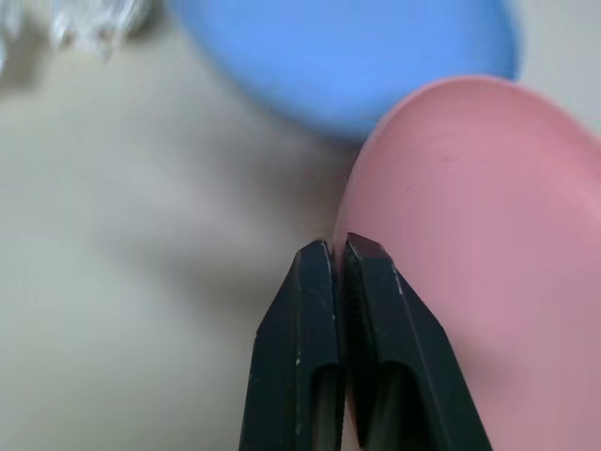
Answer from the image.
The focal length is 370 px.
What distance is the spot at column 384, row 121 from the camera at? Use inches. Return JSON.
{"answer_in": 4.9}
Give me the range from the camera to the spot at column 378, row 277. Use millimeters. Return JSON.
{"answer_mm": 72}
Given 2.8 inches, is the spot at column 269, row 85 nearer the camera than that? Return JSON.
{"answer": false}
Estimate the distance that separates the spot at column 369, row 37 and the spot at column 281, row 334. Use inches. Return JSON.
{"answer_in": 7.5}
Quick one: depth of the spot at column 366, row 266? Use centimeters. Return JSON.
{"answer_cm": 7.4}
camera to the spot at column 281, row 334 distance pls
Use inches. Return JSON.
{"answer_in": 2.5}
